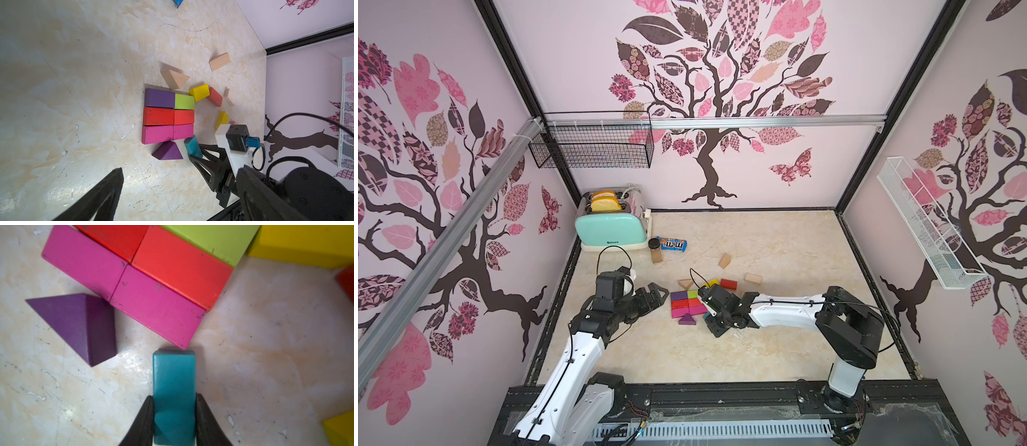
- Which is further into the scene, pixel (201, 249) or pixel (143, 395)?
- Pixel (143, 395).
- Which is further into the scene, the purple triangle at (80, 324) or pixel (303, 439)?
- Pixel (303, 439).
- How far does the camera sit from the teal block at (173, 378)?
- 84mm.
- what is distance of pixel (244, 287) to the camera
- 92mm.
